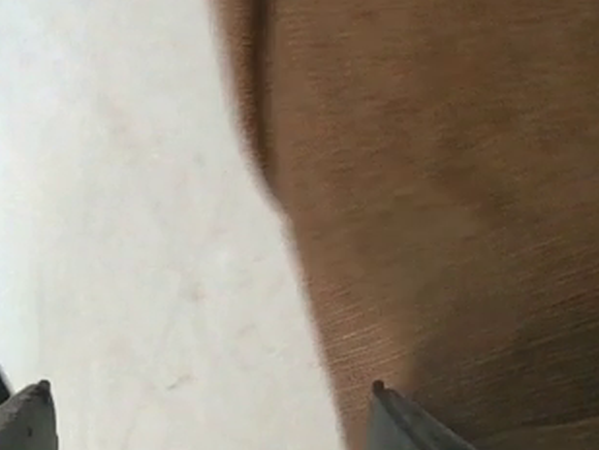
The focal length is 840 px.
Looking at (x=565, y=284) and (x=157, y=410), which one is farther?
(x=157, y=410)

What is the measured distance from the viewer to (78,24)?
0.273 m

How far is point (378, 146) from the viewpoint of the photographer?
148mm

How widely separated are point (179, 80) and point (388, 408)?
0.132 m

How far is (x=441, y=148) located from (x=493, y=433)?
49mm

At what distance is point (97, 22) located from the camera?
264mm

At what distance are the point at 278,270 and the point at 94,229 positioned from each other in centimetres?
9.8

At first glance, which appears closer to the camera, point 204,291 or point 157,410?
point 204,291

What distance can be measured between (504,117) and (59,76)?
19.7 cm

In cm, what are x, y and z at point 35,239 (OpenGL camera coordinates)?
(-10.6, -0.6, -32.6)

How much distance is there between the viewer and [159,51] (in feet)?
0.787

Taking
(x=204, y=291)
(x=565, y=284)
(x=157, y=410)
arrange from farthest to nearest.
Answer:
(x=157, y=410) > (x=204, y=291) > (x=565, y=284)

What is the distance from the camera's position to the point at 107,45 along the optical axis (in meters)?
0.262

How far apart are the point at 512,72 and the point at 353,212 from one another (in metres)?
0.037

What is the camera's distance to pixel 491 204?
0.449 feet

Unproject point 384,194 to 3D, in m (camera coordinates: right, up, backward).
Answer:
(0.014, 0.005, -0.150)

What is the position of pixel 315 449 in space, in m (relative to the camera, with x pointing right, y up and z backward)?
(0.004, -0.058, -0.212)

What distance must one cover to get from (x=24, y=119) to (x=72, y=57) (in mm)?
51

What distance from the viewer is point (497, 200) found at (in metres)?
0.136

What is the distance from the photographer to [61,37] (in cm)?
28.3

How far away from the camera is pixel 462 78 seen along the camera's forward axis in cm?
13.7

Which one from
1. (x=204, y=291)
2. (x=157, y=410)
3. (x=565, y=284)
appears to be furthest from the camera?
(x=157, y=410)

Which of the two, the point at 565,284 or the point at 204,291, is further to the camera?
the point at 204,291
